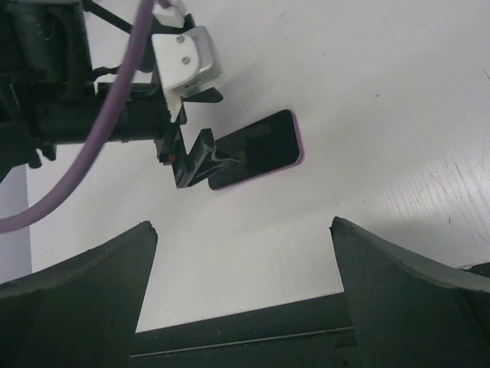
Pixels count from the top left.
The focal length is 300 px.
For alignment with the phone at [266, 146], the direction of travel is right.
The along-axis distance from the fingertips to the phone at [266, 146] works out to 201 mm.
